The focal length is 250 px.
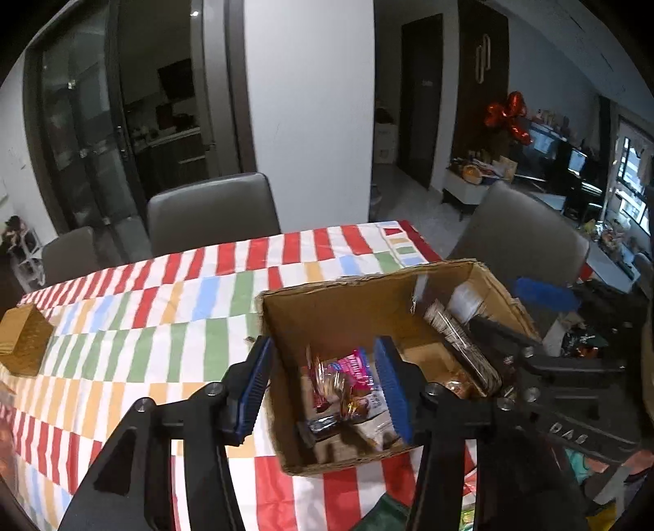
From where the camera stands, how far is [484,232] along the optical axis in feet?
2.017

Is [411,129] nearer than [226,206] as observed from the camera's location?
No

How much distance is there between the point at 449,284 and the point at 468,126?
2.353 metres

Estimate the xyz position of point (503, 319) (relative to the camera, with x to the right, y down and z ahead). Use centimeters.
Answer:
(17.9, 4.2, 20.3)

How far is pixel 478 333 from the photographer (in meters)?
0.126

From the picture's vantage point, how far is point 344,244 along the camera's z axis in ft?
1.682

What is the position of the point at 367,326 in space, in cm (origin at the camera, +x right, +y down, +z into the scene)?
(4.7, 5.3, 26.6)

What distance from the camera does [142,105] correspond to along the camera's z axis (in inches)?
81.48

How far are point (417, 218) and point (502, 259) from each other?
1547 millimetres

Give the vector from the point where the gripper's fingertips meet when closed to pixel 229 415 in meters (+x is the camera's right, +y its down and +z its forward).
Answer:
(-0.033, 0.013, -0.057)

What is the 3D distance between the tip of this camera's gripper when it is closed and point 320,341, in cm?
14.0

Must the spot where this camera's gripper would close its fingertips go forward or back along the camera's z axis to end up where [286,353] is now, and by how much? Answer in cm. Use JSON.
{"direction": "forward", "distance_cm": 14.0}

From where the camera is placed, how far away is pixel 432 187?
93.86 inches

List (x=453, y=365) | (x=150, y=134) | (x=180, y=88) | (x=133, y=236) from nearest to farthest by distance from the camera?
(x=453, y=365), (x=133, y=236), (x=180, y=88), (x=150, y=134)

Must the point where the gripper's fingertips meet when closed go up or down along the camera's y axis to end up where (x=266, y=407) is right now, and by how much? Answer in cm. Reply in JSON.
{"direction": "down", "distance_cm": 4.3}

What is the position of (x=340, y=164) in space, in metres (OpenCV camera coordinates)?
(0.082, -0.575, 1.187)

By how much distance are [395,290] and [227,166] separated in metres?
1.329

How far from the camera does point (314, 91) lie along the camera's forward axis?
905 mm

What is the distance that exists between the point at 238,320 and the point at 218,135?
1204 millimetres

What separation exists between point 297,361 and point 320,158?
1.101m

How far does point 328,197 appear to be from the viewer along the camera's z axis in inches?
51.30

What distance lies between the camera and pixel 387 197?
231.9 centimetres

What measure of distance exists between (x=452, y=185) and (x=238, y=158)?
184.9 cm

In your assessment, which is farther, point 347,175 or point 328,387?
point 347,175

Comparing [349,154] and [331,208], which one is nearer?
[349,154]

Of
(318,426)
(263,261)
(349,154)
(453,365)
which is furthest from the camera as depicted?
(349,154)

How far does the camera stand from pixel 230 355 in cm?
32.3
